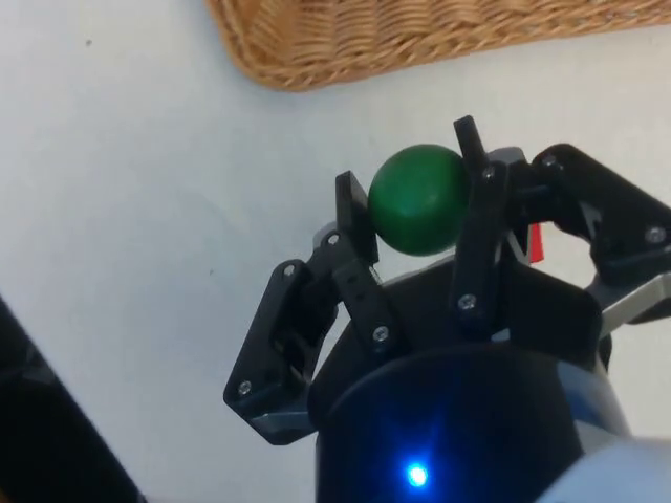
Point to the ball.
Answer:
[418, 200]

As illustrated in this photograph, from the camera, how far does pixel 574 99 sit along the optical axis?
1.352 feet

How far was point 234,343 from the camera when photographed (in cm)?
54.8

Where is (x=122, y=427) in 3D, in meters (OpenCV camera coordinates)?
(-0.207, 0.158, 0.616)

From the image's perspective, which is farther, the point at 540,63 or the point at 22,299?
the point at 22,299

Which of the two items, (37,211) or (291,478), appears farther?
(291,478)

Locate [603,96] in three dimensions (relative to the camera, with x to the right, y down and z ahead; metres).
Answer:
(0.170, -0.106, 0.411)

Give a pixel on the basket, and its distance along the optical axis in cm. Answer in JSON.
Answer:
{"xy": [419, 36], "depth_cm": 34.0}

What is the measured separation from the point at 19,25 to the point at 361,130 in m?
0.223

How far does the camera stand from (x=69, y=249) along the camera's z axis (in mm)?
496

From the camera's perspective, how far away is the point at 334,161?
1.455 feet

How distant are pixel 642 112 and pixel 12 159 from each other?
428 millimetres

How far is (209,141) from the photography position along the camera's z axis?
438 millimetres

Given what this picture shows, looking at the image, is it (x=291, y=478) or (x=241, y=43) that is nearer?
(x=241, y=43)

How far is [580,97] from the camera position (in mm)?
411

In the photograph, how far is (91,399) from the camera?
59.6cm

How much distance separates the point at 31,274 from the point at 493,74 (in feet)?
1.245

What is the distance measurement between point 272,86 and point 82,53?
5.49 inches

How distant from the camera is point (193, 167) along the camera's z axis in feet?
1.474
